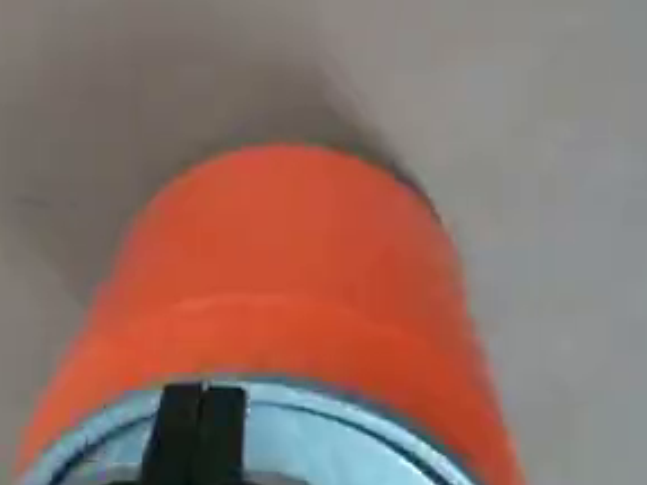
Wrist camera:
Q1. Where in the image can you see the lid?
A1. (307, 443)

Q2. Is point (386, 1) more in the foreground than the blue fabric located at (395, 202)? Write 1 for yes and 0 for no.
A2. No blue fabric in view.

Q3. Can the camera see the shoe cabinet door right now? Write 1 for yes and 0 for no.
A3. 0

